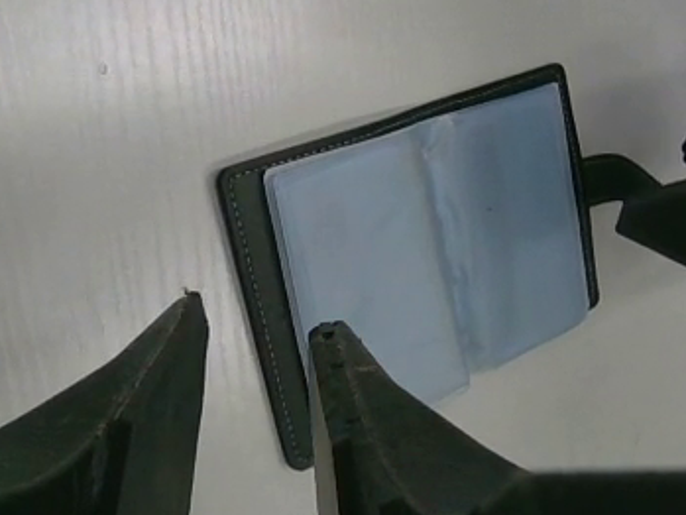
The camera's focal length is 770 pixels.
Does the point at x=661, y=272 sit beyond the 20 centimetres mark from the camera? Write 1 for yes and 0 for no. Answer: 1
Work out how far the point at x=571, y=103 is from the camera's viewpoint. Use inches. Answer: 12.3 inches.
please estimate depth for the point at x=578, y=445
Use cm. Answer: 34.3 centimetres.
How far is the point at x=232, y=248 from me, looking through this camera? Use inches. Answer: 9.2 inches.
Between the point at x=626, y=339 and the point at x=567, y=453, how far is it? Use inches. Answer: 2.3 inches.
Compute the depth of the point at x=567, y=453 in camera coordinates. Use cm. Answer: 33.9 centimetres.
